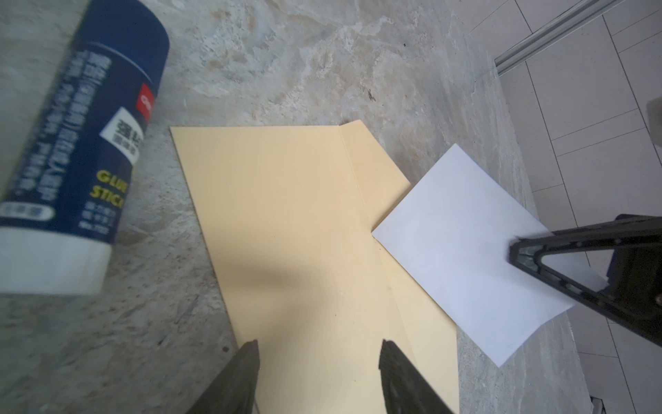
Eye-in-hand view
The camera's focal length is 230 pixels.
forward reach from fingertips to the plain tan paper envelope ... 7 cm
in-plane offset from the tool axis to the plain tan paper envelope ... 1 cm left; 4 cm up
